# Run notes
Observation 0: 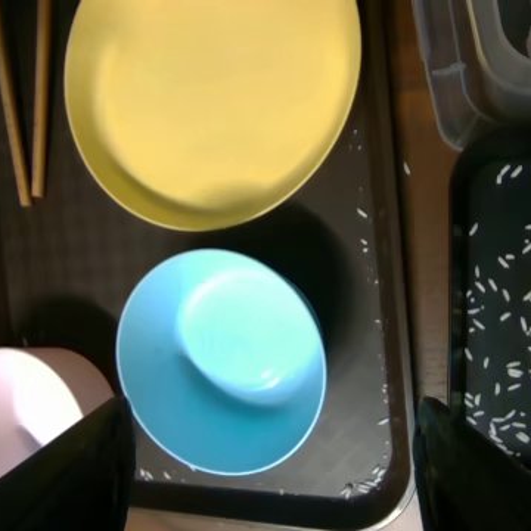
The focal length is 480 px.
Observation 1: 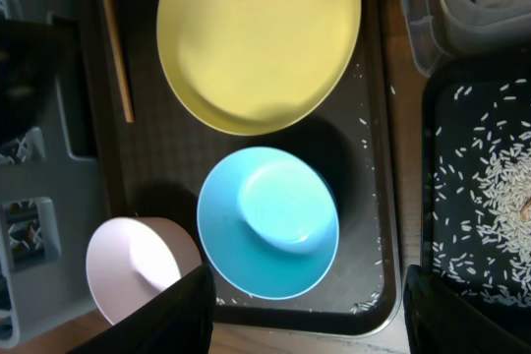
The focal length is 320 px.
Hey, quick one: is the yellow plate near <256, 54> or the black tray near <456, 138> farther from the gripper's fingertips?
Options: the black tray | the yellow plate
the yellow plate
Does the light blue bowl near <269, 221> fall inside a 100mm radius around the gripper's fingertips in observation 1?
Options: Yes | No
No
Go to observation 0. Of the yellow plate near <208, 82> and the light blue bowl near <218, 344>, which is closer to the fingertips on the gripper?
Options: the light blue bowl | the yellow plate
the light blue bowl
